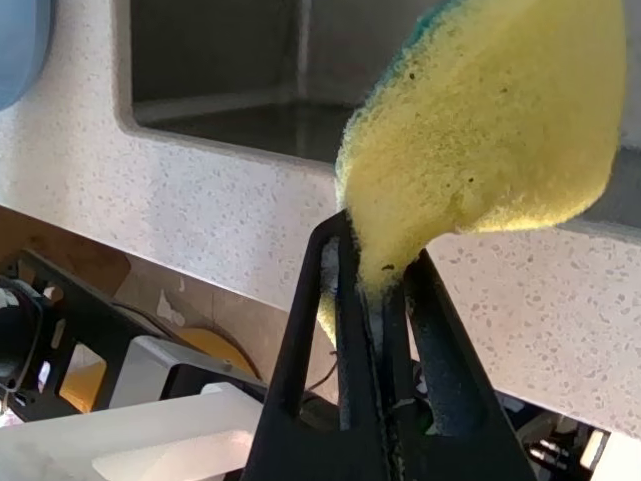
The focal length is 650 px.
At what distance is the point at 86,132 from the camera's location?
526 millimetres

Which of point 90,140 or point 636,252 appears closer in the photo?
point 636,252

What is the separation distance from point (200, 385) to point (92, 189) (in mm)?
187

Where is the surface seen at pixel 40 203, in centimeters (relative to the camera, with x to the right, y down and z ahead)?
(-25.6, -3.4, 58.4)

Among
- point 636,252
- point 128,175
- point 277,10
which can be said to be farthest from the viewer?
point 277,10

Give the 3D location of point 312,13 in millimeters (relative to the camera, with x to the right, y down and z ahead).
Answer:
(-8, -219, 629)

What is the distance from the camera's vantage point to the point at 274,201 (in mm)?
424

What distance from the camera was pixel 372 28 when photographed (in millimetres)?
596

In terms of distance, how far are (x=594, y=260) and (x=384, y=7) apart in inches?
13.97

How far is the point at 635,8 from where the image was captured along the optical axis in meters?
0.46

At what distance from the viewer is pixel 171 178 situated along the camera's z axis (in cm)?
47.7

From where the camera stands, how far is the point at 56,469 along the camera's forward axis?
312 mm

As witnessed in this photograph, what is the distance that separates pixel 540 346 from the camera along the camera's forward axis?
33.9 centimetres

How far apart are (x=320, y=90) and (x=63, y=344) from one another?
0.35m

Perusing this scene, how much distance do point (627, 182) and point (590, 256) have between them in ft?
0.35

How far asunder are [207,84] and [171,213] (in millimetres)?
147

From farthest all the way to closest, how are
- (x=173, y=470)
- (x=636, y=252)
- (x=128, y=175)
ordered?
(x=128, y=175) → (x=173, y=470) → (x=636, y=252)

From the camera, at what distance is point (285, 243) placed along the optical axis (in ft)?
1.39

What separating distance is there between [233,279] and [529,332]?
0.688ft

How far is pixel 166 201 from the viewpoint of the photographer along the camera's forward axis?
485mm

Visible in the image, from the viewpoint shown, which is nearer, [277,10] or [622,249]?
[622,249]

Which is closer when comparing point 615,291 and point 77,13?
point 615,291

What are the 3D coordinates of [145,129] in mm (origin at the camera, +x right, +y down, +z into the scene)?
(-136, -86, 501)
